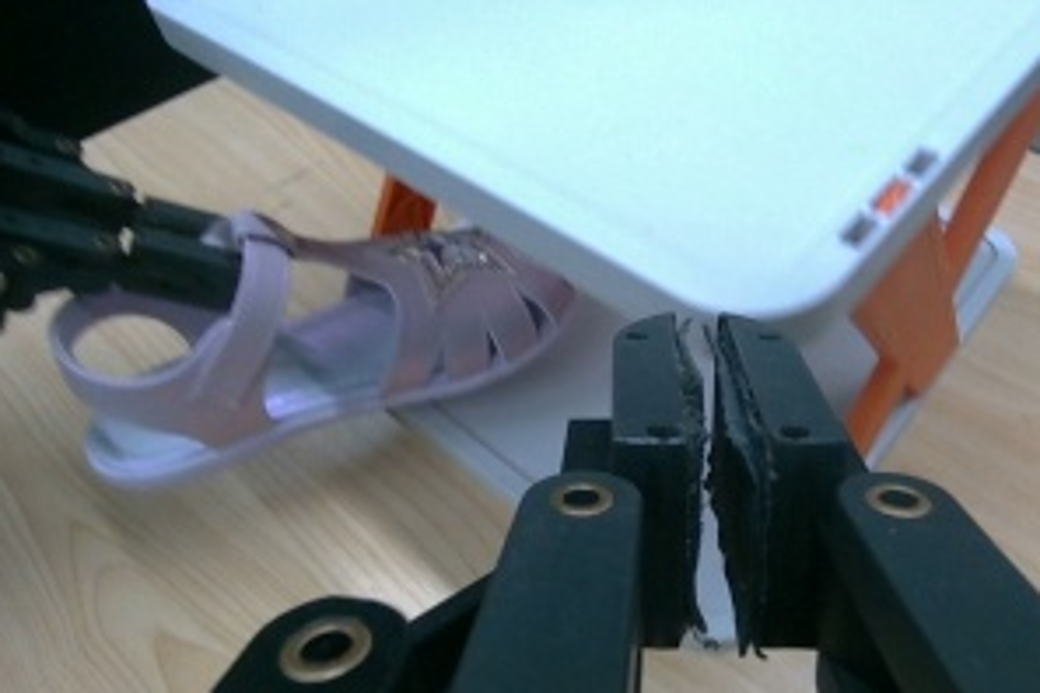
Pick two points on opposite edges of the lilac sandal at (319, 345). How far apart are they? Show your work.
Real size ≈ 6.8 cm
Edge pixels: (286, 234), (341, 415)
Size in pixels = sqrt((341 - 286)^2 + (415 - 234)^2) = 189 px
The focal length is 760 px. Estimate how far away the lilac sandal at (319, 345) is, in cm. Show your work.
Depth = focal length * real size / size in pixels = 760 * 6.8 / 189 = 27.3 cm
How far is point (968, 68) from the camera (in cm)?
18.6
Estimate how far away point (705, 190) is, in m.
0.160
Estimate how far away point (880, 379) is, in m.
0.234
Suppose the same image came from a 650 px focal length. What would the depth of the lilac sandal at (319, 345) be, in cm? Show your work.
Depth = focal length * real size / size in pixels = 650 * 6.8 / 189 = 23.4 cm
